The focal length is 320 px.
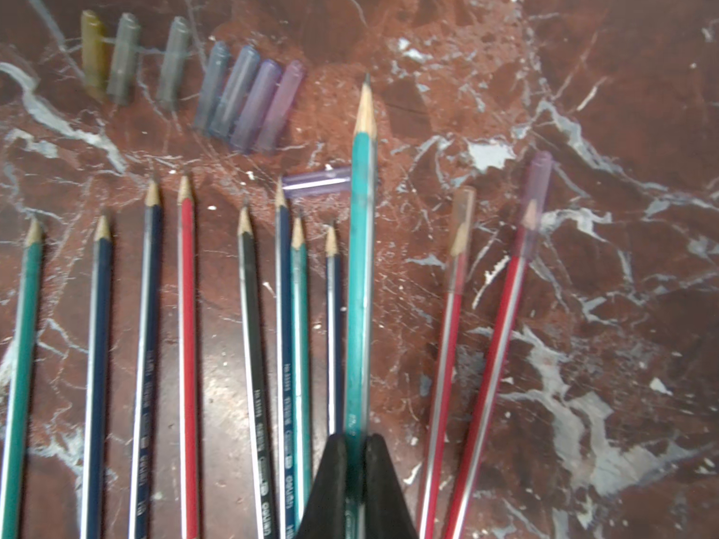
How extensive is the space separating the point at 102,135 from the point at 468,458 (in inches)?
9.62

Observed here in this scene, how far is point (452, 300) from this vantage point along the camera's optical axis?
14.1 cm

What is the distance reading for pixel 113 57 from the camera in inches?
7.06

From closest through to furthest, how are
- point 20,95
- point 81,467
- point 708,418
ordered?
point 708,418 → point 81,467 → point 20,95

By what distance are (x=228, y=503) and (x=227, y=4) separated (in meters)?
0.244

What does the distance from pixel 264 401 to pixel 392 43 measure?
18.0cm

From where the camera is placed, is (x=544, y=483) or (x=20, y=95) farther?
(x=20, y=95)

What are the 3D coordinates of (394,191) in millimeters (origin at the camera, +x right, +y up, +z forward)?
(17, 36, 157)

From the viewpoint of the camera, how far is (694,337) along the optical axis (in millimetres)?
138

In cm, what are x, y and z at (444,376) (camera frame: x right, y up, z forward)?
(3.7, -4.4, 14.0)

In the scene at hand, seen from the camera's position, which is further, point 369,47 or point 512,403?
point 369,47

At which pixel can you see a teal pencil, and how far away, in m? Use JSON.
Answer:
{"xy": [362, 257], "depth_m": 0.085}

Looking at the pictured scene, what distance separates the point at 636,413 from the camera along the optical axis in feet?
0.451

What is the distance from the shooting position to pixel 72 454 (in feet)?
0.518

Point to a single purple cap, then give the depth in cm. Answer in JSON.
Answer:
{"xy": [314, 182], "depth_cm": 15.5}

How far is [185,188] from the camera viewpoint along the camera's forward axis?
0.534ft

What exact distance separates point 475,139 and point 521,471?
0.143m

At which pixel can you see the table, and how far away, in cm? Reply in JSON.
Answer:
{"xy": [644, 129], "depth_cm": 14.9}

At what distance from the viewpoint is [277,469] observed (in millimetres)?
147

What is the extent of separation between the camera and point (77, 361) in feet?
0.535
